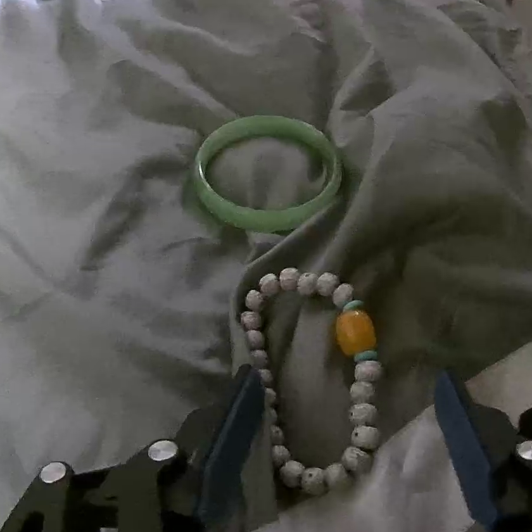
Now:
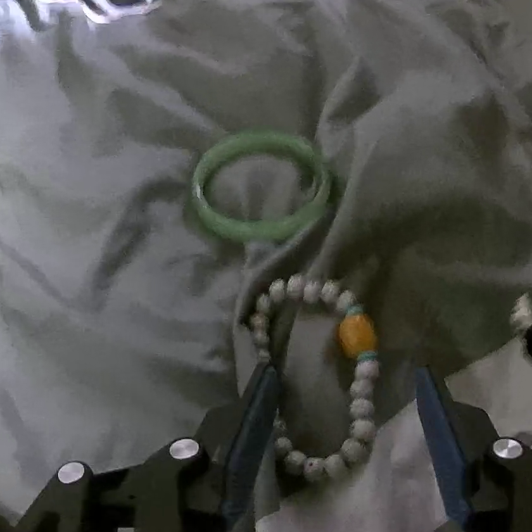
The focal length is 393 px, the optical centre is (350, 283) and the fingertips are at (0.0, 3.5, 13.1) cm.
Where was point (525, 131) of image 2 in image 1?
out of view
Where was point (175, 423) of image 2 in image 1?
[166, 424]
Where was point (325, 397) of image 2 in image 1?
[327, 401]
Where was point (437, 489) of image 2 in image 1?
[458, 496]
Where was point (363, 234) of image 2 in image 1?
[376, 229]
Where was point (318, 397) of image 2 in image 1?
[320, 401]
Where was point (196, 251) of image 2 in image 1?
[194, 236]
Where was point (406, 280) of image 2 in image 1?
[418, 279]
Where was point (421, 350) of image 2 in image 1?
[432, 353]
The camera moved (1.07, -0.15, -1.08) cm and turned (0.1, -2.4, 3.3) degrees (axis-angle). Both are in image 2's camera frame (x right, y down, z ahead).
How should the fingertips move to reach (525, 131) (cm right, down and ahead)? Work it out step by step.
Same point in image 1: out of view, so can't triangulate
Depth: about 21.8 cm
Right of the camera: about 11.1 cm
Down from the camera: about -9.7 cm
From the fingertips = (right, down, depth) - fingertips = (11.1, -9.7, 21.8) - (0.0, 3.5, 13.1) = (11.1, -13.2, 8.7) cm
Between the fingers? no
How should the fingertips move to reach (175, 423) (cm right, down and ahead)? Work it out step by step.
Same point in image 1: (166, 424)
Lens distortion: too large to triangulate
Depth: about 11.7 cm
Right of the camera: about -5.9 cm
Down from the camera: about 4.7 cm
From the fingertips = (right, down, depth) - fingertips = (-5.9, 4.7, 11.7) - (0.0, 3.5, 13.1) = (-5.9, 1.2, -1.4) cm
Between the fingers? no
